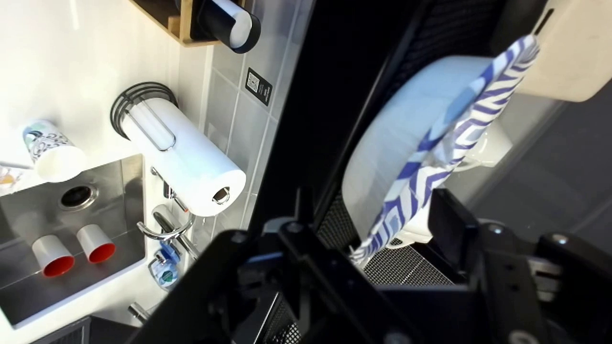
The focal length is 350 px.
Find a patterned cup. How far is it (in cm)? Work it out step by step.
Position in the image: (52, 152)
Opposite edges: (34, 169), (65, 136)
Size in the image = sqrt((65 - 34)^2 + (169 - 136)^2) = 45 px
Real size: about 8.3 cm
Depth = focal length * real size / size in the image = 350 * 8.3 / 45 = 64.6 cm
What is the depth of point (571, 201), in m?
0.41
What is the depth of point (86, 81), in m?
0.74
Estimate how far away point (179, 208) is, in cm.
110.6
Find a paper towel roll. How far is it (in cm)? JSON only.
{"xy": [187, 152], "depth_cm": 74.3}
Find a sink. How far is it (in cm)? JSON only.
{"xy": [113, 191], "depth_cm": 124.0}
